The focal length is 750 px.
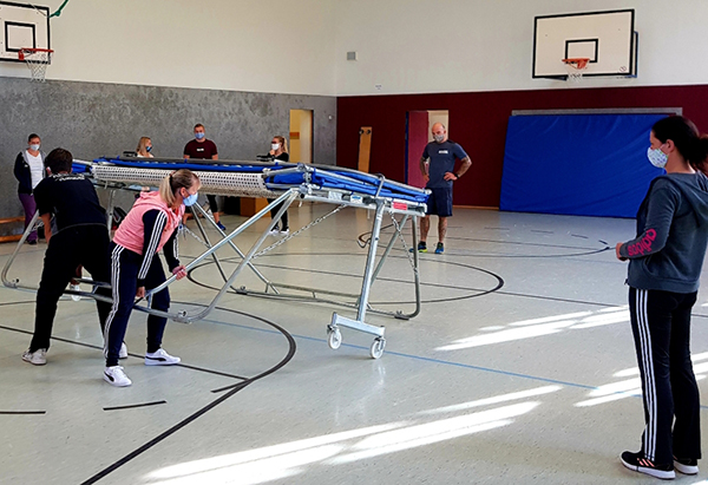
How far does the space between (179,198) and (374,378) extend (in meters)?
1.66

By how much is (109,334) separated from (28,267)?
471cm

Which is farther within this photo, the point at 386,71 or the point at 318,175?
the point at 386,71

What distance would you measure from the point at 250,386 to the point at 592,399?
80.4 inches

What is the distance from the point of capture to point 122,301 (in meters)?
4.49

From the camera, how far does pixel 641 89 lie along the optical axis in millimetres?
15242

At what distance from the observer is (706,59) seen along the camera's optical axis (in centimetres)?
1455

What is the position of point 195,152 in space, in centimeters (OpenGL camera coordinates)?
(-290, 164, -1362)

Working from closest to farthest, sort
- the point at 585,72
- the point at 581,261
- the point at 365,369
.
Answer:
the point at 365,369, the point at 581,261, the point at 585,72

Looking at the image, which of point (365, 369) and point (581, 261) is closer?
point (365, 369)

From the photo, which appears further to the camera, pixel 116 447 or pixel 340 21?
pixel 340 21

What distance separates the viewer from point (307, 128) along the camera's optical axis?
18703 millimetres

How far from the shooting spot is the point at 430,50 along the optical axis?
17547 mm

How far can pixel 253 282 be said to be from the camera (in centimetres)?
785

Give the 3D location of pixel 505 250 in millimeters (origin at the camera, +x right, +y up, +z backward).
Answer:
(2125, -116, -10469)

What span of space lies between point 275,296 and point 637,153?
34.6ft

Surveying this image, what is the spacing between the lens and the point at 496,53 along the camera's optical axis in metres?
16.7

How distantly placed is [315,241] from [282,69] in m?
7.20

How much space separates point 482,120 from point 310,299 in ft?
37.6

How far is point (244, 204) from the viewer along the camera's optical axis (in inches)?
605

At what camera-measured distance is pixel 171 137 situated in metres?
14.6

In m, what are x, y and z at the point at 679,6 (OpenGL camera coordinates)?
(6.37, 4.63, -14.64)

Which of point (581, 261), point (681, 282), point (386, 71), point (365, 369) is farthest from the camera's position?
point (386, 71)
